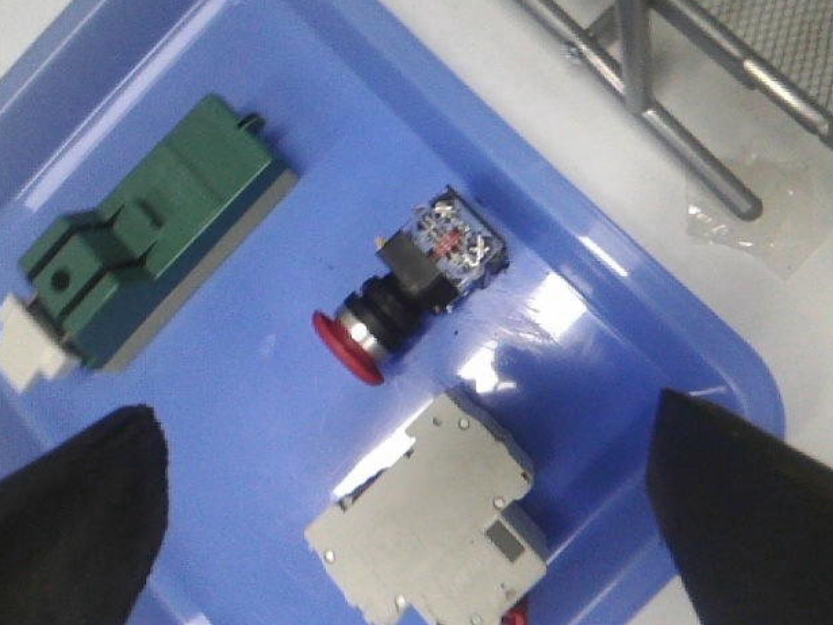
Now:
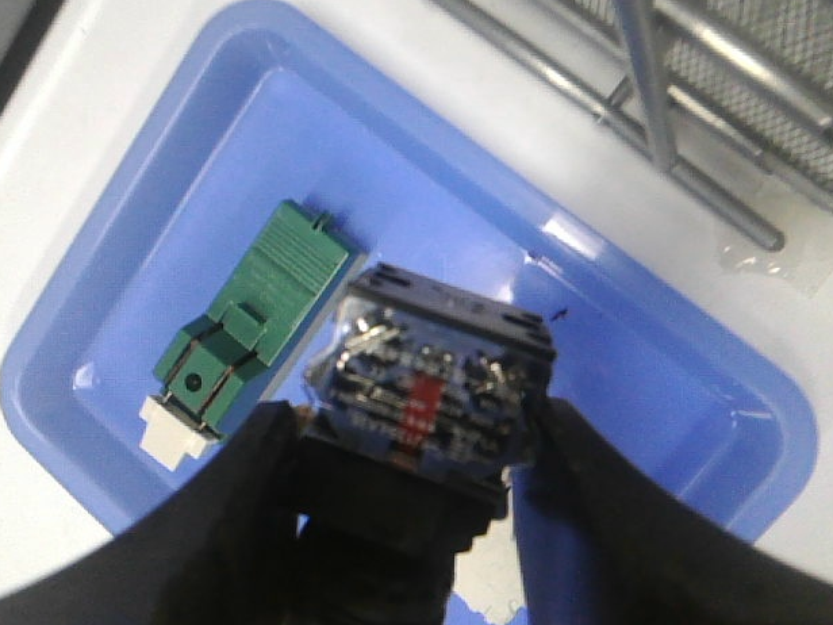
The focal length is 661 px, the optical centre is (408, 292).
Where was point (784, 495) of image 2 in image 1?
hidden
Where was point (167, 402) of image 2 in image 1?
[31, 305]
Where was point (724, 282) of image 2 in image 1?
[690, 251]
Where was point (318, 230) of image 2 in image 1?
[242, 129]
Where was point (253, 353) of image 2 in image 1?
[140, 261]
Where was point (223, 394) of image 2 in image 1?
[92, 298]
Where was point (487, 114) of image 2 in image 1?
[453, 41]
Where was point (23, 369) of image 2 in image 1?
out of view
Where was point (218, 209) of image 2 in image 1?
[141, 109]
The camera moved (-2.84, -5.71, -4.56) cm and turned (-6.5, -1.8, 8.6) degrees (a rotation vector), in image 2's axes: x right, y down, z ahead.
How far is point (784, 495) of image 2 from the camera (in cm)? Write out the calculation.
Same point in image 1: hidden, so can't triangulate
Estimated depth ≈ 26.9 cm
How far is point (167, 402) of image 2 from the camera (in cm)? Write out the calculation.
Same point in image 1: (31, 305)
Lens distortion: small
With the camera's turn undone = (31, 305) rotated by (6.5, 1.8, -8.6) degrees = (59, 284)
Parallax in y = 284 - 402 = -118 px
Pixels from centre = 284 - 292 = -8 px
Depth = (focal length × move down - pixels from centre × move ahead) / parallax = (661 × (-5.71) - (-8) × (-4.56)) / (-118) = (-3774.31 - 36.48) / (-118) = -3810.79 / (-118) = 32.3 cm
